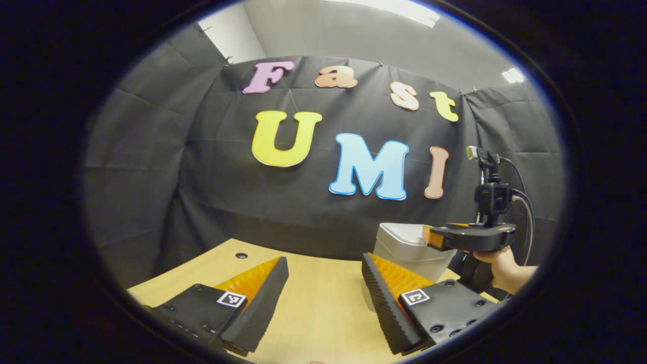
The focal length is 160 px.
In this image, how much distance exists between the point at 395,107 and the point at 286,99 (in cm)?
61.9

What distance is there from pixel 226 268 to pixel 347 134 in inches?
34.66

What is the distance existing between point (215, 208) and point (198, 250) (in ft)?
1.261

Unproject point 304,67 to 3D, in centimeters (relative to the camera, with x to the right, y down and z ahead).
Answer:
(-11.8, -83.8, 74.6)

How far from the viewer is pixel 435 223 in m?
0.763

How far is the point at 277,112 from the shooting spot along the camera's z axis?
0.734 metres

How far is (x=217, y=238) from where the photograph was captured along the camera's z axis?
741 millimetres

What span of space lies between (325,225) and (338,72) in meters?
1.024

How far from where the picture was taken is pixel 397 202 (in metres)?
0.750

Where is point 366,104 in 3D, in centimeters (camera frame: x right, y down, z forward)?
(23.6, -50.0, 75.7)

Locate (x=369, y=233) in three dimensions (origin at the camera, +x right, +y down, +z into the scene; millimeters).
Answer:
(239, 282, 776)

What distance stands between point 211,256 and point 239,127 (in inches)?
29.41

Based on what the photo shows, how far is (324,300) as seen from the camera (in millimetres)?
419

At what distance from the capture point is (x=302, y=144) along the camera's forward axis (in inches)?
29.41

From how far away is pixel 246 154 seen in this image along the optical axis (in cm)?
73.4

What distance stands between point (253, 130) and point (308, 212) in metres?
0.549

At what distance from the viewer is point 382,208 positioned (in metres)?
0.755

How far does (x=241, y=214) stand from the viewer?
74.6 cm
